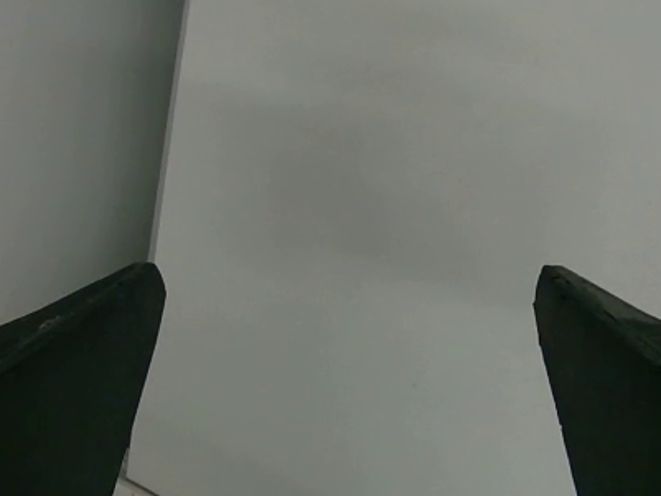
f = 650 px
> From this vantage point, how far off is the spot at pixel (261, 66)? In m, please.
0.337 m
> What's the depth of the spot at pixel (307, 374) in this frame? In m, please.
0.363 m
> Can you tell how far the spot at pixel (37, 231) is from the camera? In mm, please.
424 mm
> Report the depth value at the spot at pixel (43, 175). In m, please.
0.410 m
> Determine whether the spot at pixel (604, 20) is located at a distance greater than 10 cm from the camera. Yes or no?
Yes
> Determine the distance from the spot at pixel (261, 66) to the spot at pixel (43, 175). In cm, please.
16.8 cm
